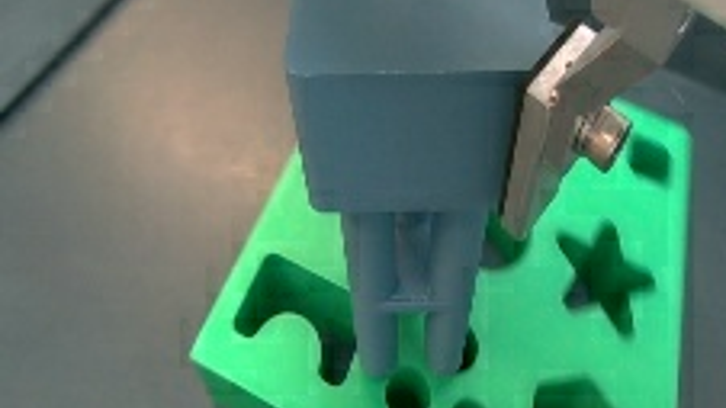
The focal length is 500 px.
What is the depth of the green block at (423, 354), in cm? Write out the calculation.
Actual span ≈ 24.2 cm
Edge pixels: (197, 342), (675, 369)
Span in pixels = √((675 - 197)² + (369 - 342)²) = 479 px
Distance = focal length · actual span / span in pixels = 500 · 24.2 / 479 = 25.3 cm
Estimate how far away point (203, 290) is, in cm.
31.3
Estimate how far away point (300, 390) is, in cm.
23.8
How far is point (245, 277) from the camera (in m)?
0.26
